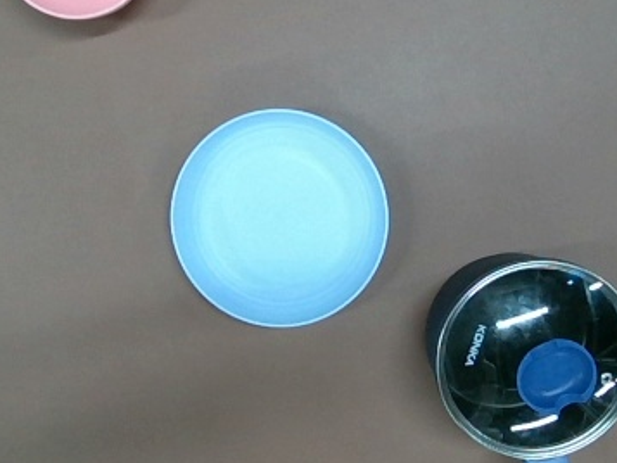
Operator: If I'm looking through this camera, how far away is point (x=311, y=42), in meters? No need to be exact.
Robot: About 0.62 m from the camera.
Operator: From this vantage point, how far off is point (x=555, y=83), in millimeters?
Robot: Approximately 612 mm.
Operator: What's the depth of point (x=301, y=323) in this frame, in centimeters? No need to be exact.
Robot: I'd estimate 61 cm.
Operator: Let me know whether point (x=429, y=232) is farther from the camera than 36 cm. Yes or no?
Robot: Yes.
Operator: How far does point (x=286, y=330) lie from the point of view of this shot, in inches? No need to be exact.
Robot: About 25 in.
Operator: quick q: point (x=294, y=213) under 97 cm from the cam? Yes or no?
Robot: Yes.
